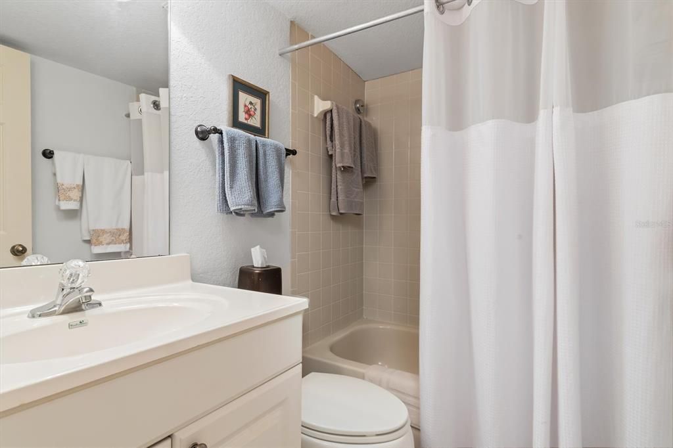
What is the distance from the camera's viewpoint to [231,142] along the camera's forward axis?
3.85 feet

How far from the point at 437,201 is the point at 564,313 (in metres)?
0.48

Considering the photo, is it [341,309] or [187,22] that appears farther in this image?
[341,309]

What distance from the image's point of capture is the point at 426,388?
3.76ft

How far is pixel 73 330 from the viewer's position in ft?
2.27

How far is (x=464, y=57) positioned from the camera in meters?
1.14

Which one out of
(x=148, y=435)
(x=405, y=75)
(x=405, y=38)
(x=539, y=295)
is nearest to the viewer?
(x=148, y=435)

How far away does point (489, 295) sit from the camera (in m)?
1.04

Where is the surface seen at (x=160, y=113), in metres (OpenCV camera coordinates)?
(-0.56, -0.35, 1.07)

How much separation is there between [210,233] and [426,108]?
0.88 meters

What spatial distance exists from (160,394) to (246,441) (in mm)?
252

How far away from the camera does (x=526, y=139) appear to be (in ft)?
3.38

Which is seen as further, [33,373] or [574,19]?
[574,19]

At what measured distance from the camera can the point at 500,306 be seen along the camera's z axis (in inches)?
40.9

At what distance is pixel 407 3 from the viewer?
1521 millimetres

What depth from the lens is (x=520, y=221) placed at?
1.04m

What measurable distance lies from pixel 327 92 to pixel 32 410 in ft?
5.92

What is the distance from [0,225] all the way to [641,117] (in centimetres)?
157

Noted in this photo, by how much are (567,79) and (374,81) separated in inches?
60.9

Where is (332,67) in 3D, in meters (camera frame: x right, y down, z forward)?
(-0.02, -0.90, 1.94)

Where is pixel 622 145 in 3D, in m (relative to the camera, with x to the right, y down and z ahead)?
(0.76, -0.21, 0.90)

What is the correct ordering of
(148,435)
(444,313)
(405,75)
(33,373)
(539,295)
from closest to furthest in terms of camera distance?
(33,373)
(148,435)
(539,295)
(444,313)
(405,75)

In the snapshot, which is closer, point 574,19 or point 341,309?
point 574,19
